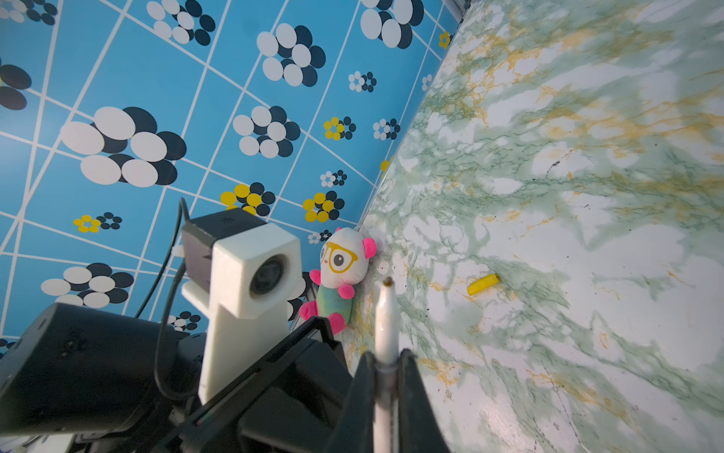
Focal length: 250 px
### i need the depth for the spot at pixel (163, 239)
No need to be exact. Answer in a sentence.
I'd estimate 477 mm.

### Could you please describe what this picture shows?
A robot gripper holds a slim white object with a dark tip over a green, white and gold marbled surface, with a small yellow item and a plush toy nearby and a blue flower-patterned backdrop behind.

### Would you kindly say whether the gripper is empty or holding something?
The gripper is holding something between its fingers.

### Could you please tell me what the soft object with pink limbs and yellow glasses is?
A plush toy

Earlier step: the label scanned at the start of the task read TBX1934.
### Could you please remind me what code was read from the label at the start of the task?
The label code was TBX1934.

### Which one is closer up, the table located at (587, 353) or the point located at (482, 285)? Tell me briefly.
The table, I think.

